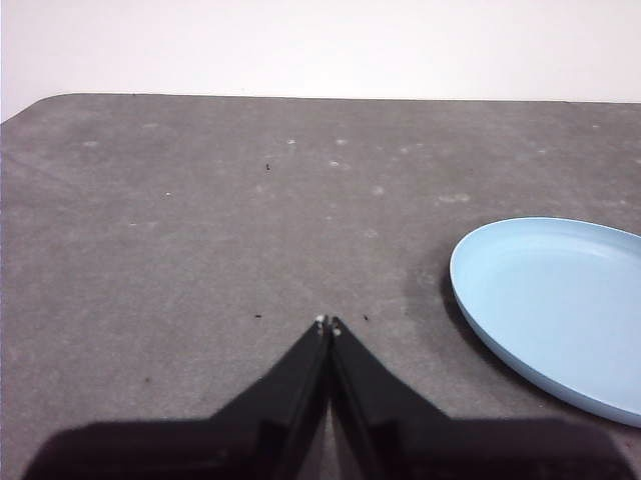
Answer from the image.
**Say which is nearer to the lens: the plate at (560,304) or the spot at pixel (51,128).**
The nearer one is the plate at (560,304).

